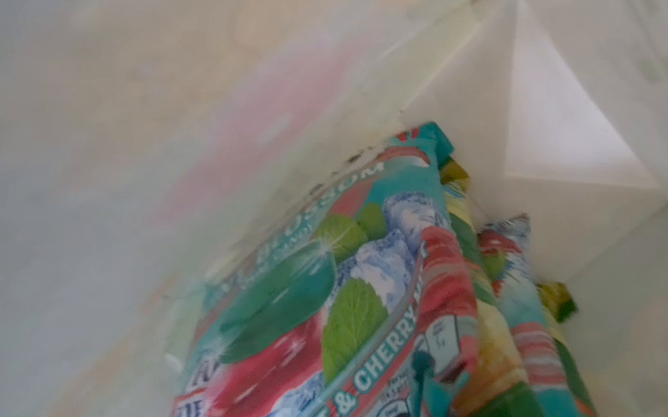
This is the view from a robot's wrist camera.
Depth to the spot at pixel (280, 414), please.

12.3 centimeters

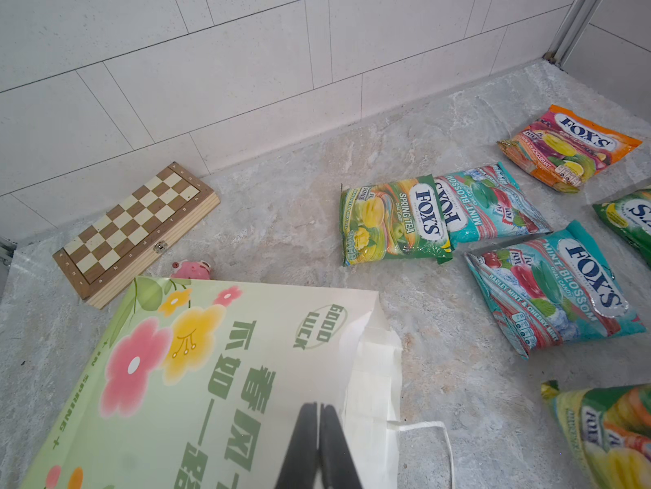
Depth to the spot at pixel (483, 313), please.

35.1 centimeters

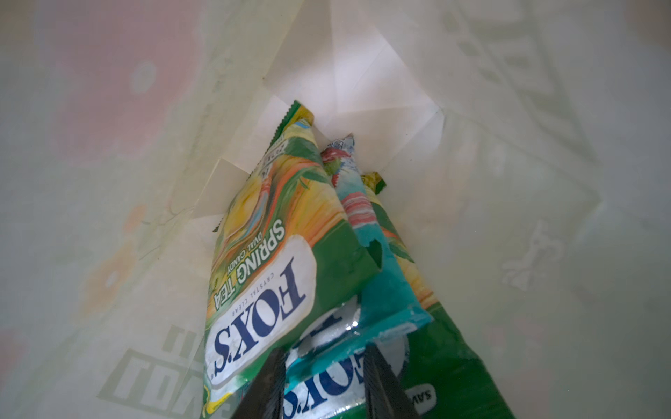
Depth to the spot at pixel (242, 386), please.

10.4 centimeters

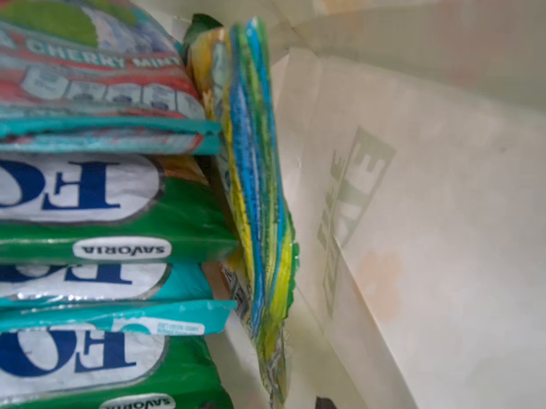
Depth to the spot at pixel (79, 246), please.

9.5 centimeters

